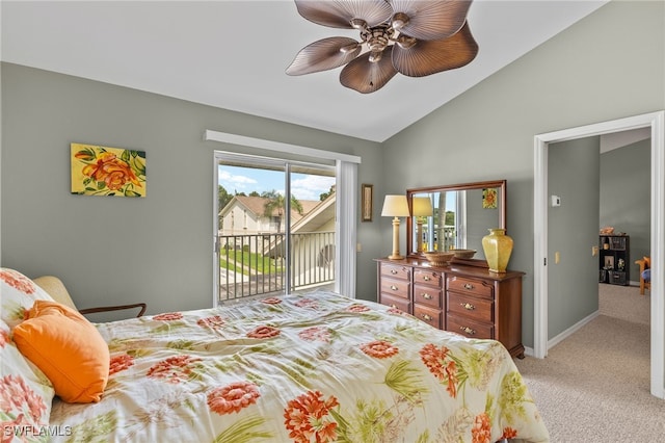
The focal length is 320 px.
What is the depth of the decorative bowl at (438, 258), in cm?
338.9
